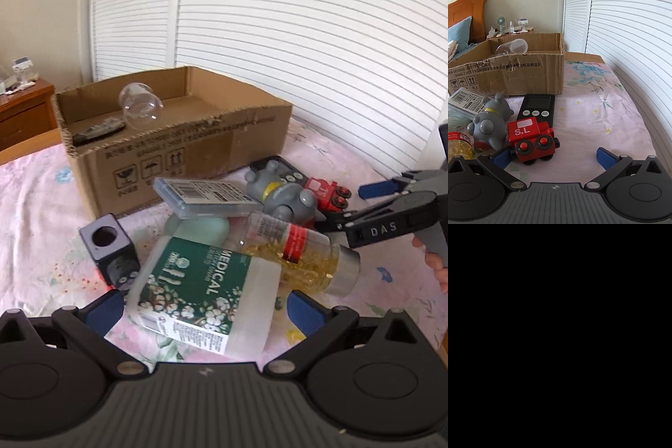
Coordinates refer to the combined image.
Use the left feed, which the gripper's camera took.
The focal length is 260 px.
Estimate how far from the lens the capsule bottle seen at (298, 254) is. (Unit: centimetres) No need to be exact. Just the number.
17

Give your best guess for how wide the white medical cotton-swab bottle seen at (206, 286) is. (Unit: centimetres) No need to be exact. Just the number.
8

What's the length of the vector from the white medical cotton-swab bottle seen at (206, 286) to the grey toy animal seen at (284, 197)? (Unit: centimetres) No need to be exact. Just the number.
10

